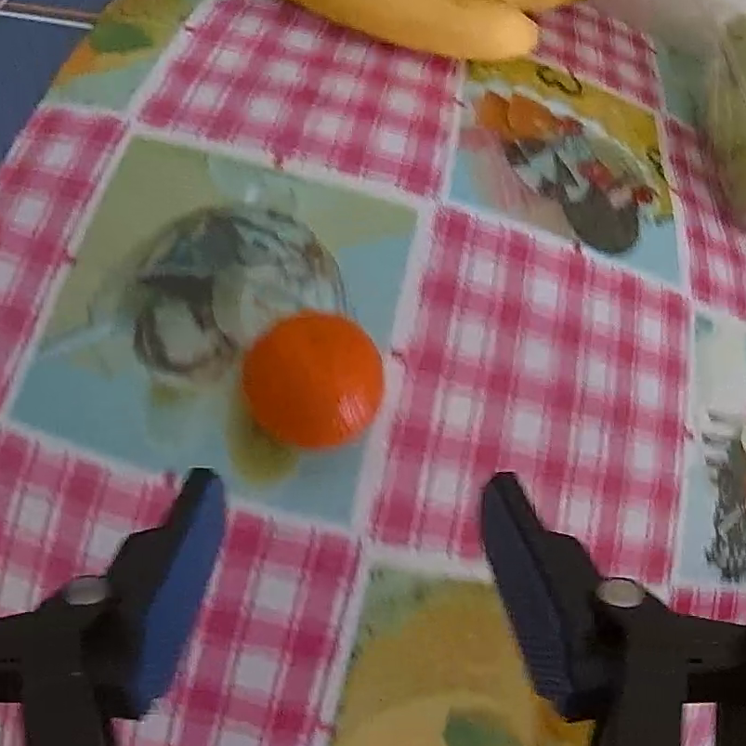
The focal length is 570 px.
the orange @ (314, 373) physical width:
1.5 inches
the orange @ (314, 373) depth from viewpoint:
5.9 inches
